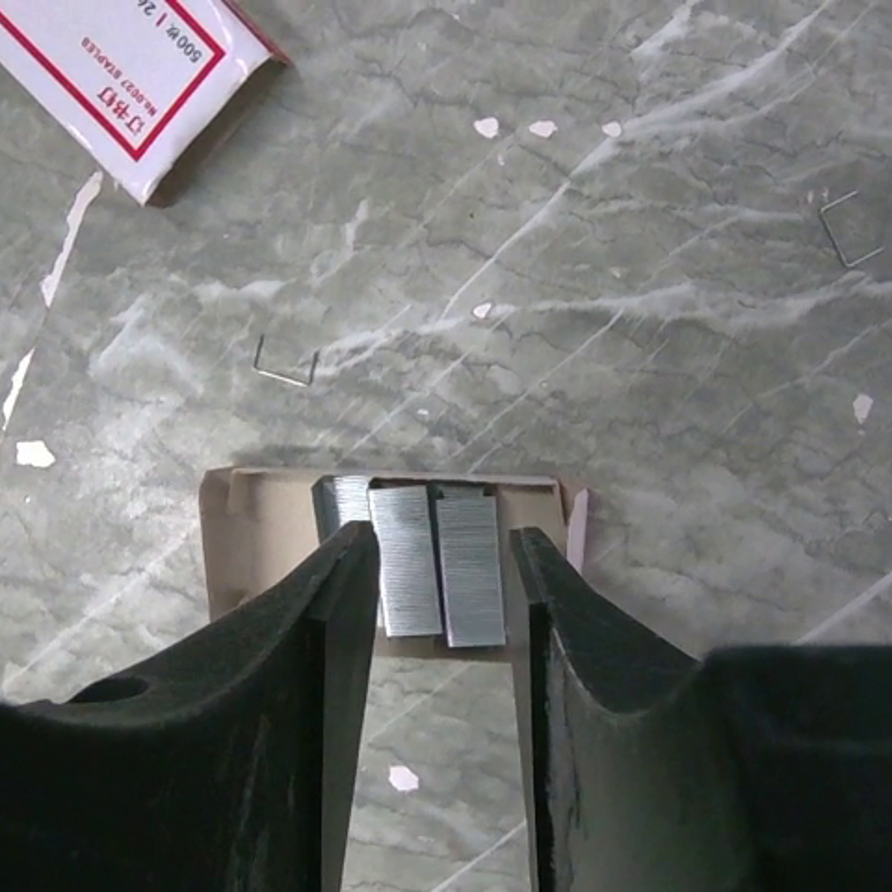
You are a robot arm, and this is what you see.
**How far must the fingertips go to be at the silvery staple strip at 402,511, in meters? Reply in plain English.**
Something like 0.024m.

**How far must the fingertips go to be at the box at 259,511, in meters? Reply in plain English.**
Something like 0.050m.

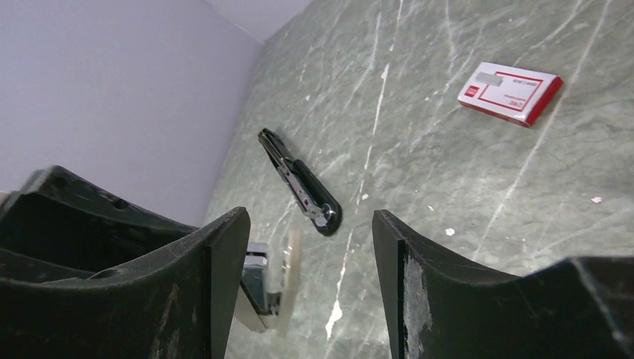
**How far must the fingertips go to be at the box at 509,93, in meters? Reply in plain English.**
Something like 0.204m.

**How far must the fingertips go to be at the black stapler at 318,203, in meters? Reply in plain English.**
Something like 0.247m.

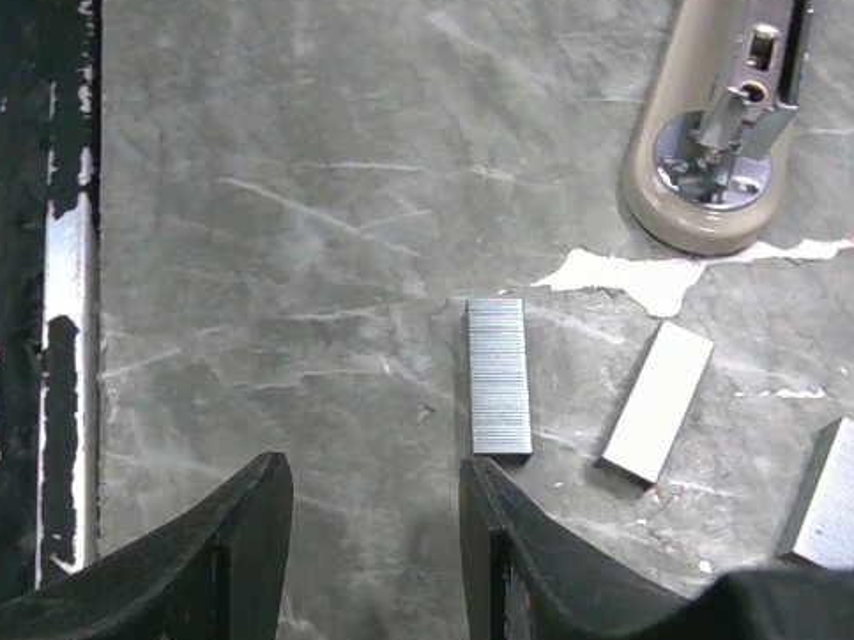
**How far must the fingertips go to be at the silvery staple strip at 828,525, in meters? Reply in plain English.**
Something like 0.092m.

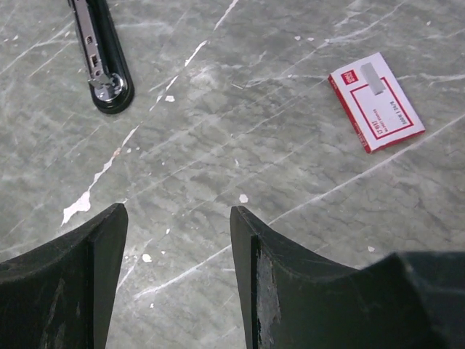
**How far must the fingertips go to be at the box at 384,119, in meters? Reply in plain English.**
Something like 0.177m.

